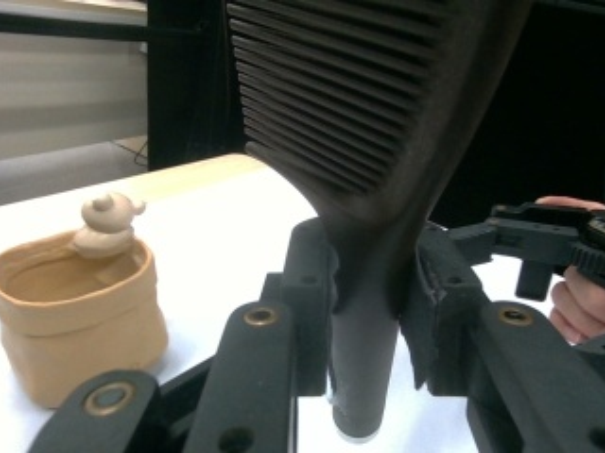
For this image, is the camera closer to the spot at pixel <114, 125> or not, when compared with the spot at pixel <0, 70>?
No
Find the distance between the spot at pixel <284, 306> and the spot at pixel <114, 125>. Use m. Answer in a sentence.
A straight line from the spot at pixel <284, 306> to the spot at pixel <114, 125> would be 1.76 m long.
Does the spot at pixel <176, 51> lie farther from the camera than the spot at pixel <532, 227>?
Yes
